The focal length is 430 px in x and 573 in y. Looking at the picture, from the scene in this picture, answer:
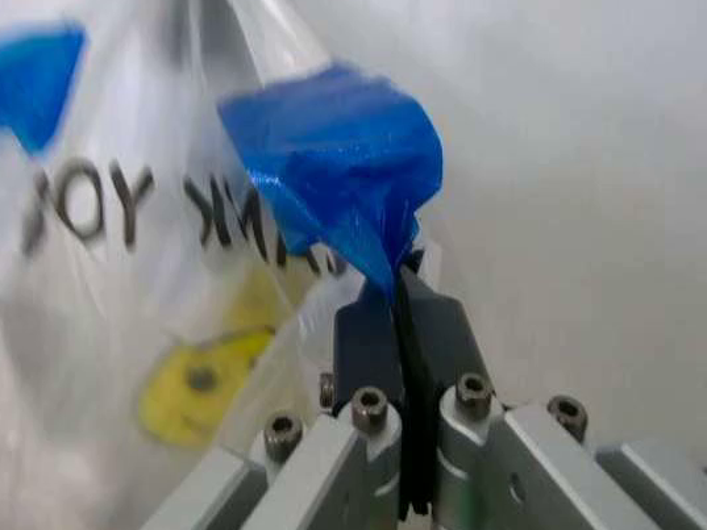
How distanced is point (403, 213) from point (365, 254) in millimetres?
16

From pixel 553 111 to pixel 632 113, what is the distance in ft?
0.189

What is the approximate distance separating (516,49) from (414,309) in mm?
272

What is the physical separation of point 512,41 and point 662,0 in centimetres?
9.9

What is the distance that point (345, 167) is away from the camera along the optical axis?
11.6 cm

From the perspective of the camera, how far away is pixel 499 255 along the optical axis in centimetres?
35.4

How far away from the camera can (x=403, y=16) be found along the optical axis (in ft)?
1.080

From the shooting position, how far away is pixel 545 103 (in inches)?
13.28

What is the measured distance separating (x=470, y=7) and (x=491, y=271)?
0.153 m

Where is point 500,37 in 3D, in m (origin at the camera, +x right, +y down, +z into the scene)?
(0.110, -0.127, 0.326)

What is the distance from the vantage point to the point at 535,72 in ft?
1.088

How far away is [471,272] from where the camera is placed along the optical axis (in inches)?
14.01

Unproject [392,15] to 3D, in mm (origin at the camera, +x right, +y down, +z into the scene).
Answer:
(29, -142, 330)

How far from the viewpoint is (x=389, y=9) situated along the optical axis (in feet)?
1.079

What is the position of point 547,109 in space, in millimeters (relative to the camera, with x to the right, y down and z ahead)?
(150, -90, 338)

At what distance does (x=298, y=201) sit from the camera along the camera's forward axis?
11.3cm

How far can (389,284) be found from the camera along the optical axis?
0.119 meters
